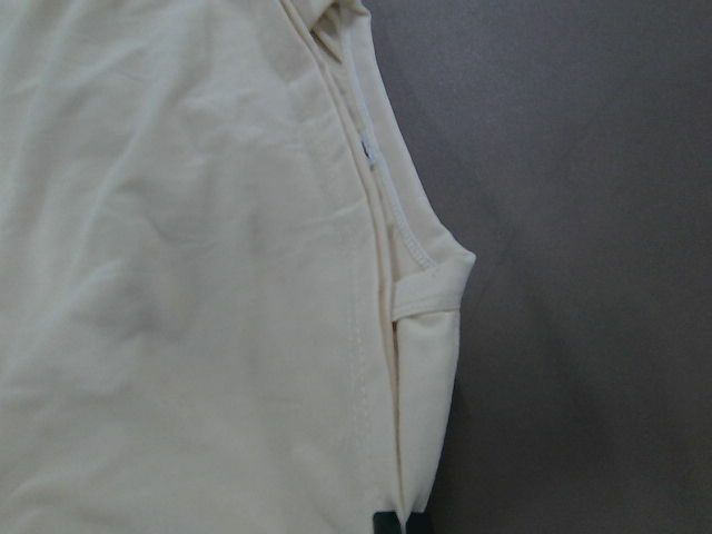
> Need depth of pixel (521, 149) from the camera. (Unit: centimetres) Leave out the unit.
24.6
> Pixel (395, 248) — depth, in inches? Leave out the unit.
10.1
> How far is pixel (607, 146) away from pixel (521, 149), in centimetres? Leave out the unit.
3.9
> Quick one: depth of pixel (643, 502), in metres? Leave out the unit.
0.207
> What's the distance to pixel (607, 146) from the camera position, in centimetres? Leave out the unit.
24.0
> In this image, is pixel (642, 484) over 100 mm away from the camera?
Yes.
